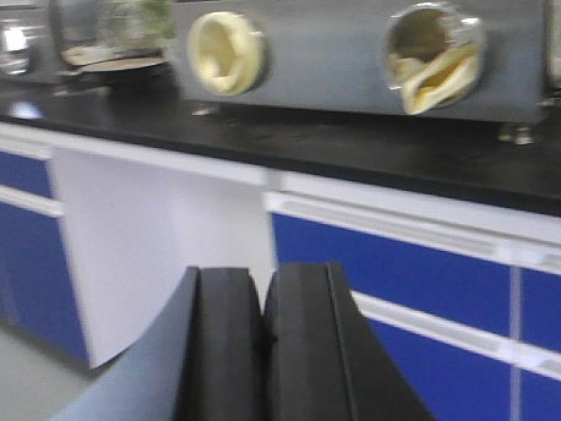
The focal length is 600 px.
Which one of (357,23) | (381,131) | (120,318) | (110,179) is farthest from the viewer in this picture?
(120,318)

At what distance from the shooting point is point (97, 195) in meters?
1.488

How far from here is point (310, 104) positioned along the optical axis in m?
1.040

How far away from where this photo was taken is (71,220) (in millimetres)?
1446

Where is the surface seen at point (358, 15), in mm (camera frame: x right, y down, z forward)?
(121, -304, 920)

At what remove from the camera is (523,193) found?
2.331 ft

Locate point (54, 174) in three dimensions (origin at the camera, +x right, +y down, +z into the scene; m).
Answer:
(-0.525, -0.084, 1.392)

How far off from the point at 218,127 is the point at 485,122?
1.508 feet

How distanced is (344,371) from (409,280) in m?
0.803

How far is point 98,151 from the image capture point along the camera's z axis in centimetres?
122.2

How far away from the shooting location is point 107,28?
1615 mm

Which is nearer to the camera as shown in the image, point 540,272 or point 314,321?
point 314,321

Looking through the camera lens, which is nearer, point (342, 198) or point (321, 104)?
point (342, 198)

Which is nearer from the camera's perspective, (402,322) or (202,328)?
(202,328)

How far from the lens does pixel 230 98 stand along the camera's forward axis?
1.134 m

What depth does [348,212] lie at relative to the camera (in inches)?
34.95

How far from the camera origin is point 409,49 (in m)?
0.900

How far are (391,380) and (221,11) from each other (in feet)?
3.454

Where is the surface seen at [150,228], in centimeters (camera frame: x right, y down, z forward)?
(-35.4, 4.8, 164.5)

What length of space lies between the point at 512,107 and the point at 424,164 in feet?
0.516

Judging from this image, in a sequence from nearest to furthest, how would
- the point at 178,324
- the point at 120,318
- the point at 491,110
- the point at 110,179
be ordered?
the point at 178,324
the point at 491,110
the point at 110,179
the point at 120,318

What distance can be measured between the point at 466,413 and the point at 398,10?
587 mm

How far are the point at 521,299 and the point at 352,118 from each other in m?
0.439
